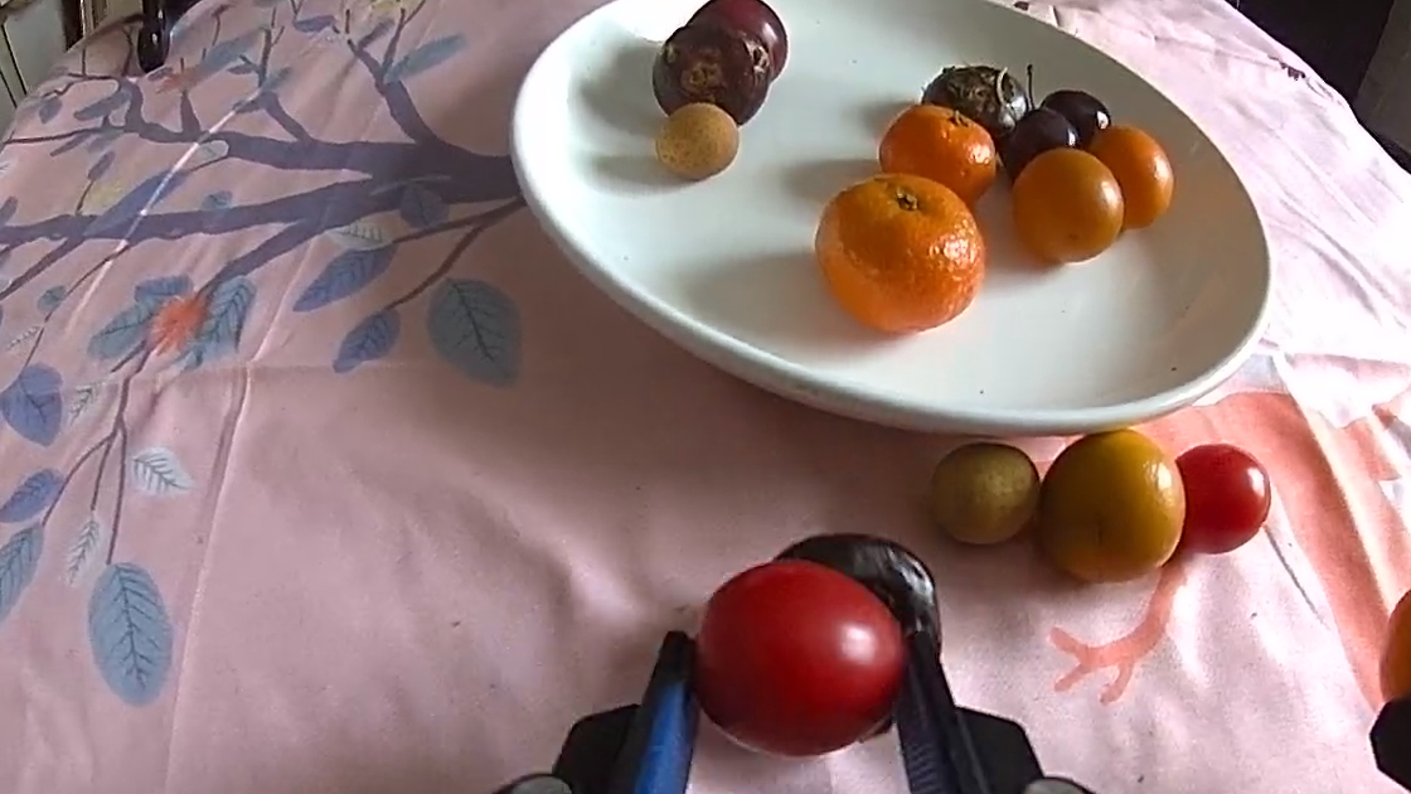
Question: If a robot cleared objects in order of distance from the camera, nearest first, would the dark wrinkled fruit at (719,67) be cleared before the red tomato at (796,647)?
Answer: no

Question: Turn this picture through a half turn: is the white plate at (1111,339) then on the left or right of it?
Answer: left

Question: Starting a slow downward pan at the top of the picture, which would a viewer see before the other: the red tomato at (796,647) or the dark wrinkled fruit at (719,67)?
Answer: the dark wrinkled fruit

